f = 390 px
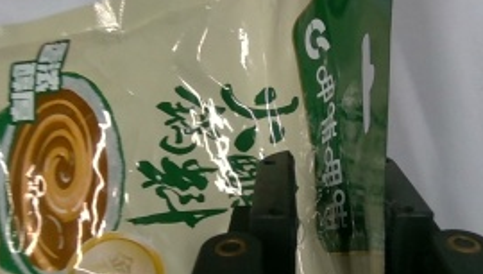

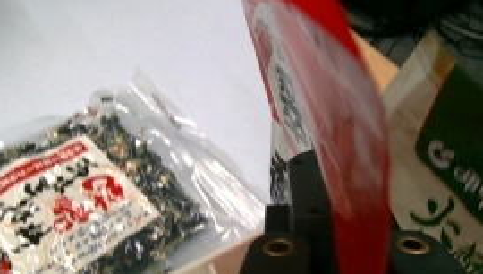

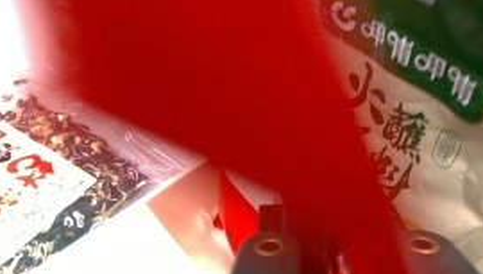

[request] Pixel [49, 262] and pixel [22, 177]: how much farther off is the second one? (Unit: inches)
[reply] approx. 1.4 inches
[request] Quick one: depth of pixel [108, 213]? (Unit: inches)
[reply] approx. 9.5 inches
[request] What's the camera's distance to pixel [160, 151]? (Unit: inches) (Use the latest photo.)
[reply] approx. 10.8 inches
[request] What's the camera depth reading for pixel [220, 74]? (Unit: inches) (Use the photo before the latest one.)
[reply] approx. 15.5 inches
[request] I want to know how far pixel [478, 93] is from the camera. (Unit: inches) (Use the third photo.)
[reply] approx. 4.2 inches
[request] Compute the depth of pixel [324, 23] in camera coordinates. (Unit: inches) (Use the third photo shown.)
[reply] approx. 5.8 inches
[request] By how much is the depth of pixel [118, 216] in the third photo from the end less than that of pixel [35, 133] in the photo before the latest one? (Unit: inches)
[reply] 7.8 inches
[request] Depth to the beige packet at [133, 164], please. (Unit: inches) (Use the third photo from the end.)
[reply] approx. 5.5 inches
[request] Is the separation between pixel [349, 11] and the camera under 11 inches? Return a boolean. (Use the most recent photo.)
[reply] true
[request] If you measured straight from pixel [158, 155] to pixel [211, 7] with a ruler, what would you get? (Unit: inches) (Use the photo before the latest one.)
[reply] approx. 9.5 inches
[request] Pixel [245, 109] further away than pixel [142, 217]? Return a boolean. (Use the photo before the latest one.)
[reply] true
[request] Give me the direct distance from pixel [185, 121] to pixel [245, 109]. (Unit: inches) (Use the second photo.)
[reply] approx. 2.2 inches
